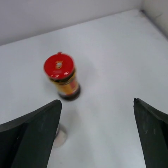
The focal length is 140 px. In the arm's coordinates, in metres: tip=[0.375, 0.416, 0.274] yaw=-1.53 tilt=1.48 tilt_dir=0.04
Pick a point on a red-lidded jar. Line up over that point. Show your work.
Red-lidded jar: at (61, 81)
Spot straight below the gripper: (97, 146)
Error right in the image ≈ -0.080 m
Error up in the image ≈ 0.108 m
Image right, in the arm's axes = (cos(yaw), sin(yaw)) = (cos(-1.53), sin(-1.53)) = (0.041, -0.999)
Image up, in the arm's axes = (-sin(yaw), cos(yaw)) = (0.999, 0.041)
Move = error right × image right + error up × image up = -0.080 × (0.041, -0.999) + 0.108 × (0.999, 0.041) = (0.105, 0.084) m
New position = tip + move = (0.375, 0.416) + (0.105, 0.084) = (0.480, 0.500) m
Distance to move = √(0.105² + 0.084²) = 0.134 m
Lined up before moving (within 0.02 m)? 0.134 ≥ 0.02, so no
